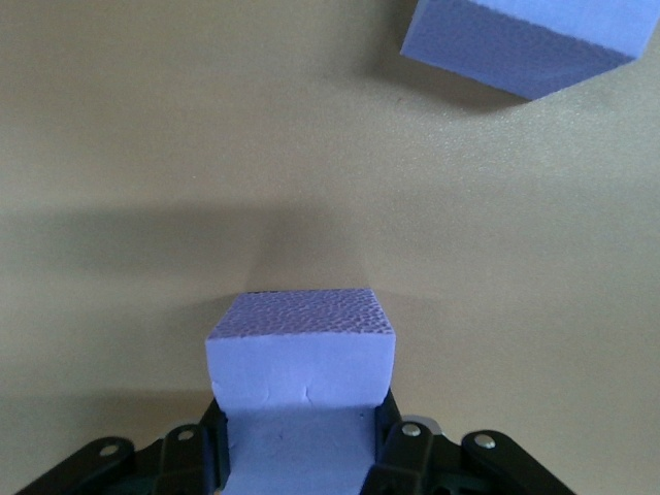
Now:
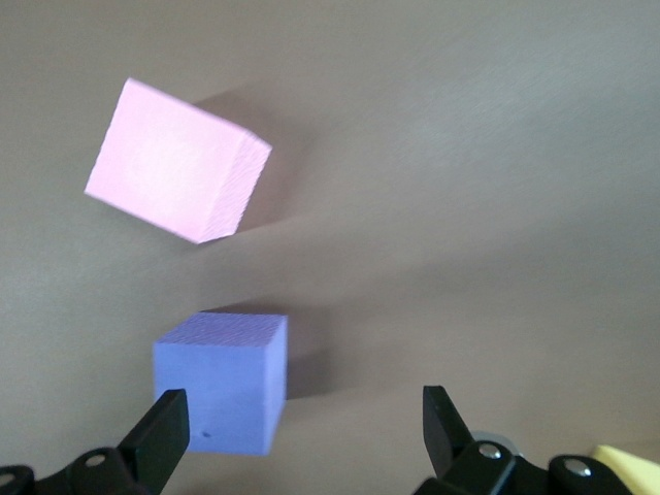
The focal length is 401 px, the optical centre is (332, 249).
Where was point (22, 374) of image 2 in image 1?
out of view
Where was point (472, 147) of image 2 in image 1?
out of view
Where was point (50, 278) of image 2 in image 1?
out of view
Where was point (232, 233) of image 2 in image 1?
out of view
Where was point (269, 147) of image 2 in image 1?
out of view
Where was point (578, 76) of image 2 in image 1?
out of view
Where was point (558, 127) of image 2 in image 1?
out of view
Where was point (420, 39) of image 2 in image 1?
out of view
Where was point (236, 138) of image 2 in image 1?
out of view
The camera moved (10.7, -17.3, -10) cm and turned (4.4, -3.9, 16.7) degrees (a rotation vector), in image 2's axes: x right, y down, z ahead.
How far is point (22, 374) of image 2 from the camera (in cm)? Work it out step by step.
Match in image 1: out of view, so can't triangulate
Depth ≈ 27.1 cm
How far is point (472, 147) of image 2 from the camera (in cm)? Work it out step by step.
Match in image 1: out of view, so can't triangulate
Depth ≈ 24.0 cm
